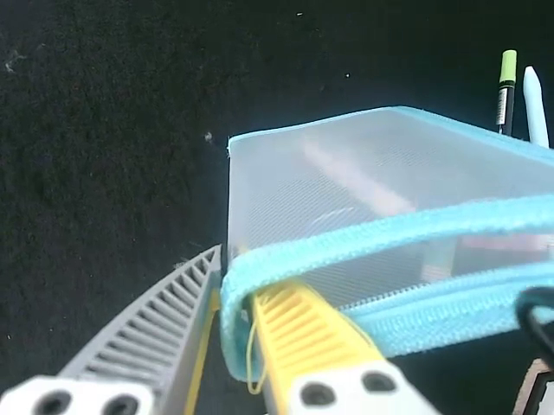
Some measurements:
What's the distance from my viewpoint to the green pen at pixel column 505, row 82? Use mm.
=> About 238 millimeters from the camera.
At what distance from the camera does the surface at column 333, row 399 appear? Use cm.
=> Somewhere near 7.0 centimeters.
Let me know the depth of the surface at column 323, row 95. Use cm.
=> It's about 22.7 centimeters away.
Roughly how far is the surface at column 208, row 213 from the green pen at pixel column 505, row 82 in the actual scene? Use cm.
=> ~19.6 centimeters
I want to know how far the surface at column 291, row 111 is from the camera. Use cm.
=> It's roughly 22.8 centimeters from the lens.
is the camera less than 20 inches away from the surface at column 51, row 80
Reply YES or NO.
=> YES
